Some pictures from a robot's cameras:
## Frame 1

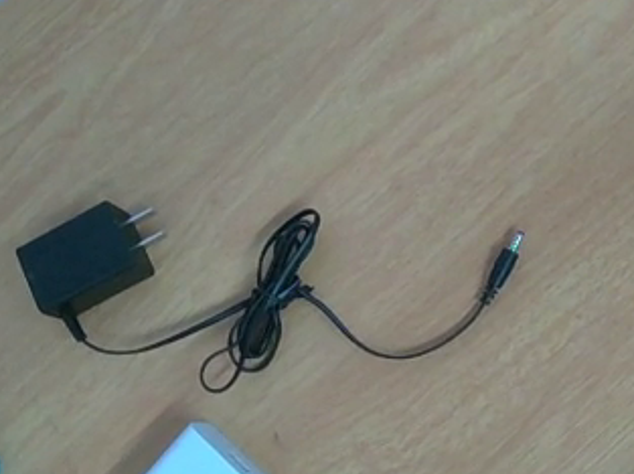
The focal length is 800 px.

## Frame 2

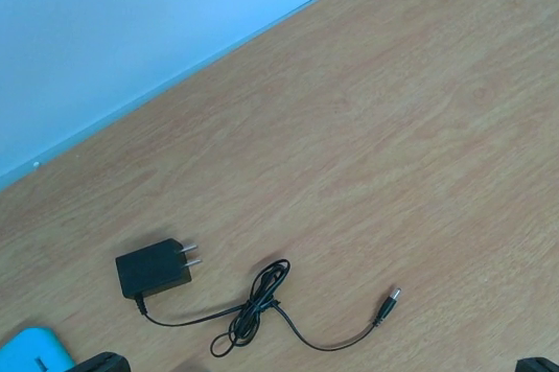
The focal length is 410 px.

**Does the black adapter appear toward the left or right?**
Left.

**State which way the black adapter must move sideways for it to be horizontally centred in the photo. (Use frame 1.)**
Right.

